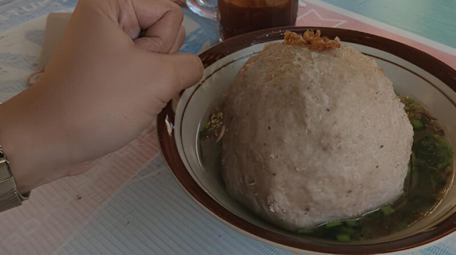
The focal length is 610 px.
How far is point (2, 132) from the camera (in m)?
0.356
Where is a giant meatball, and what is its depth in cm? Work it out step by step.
Position in the image: (314, 135)
Edges: (224, 118), (408, 154)
Size in the image = √((408 − 224)² + (154 − 118)²) = 187 px
True size ≈ 11.9 cm
Distance from the camera = focal length × true size ÷ size in the image = 610 × 11.9 ÷ 187 = 38.8 cm
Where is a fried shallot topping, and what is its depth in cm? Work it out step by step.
Position in the image: (312, 40)
Edges: (285, 37), (340, 44)
Size in the image = √((340 − 285)² + (44 − 37)²) = 55 px
True size ≈ 3.7 cm
Distance from the camera = focal length × true size ÷ size in the image = 610 × 3.7 ÷ 55 = 41.0 cm
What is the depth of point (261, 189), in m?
0.382
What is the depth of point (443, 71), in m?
0.431
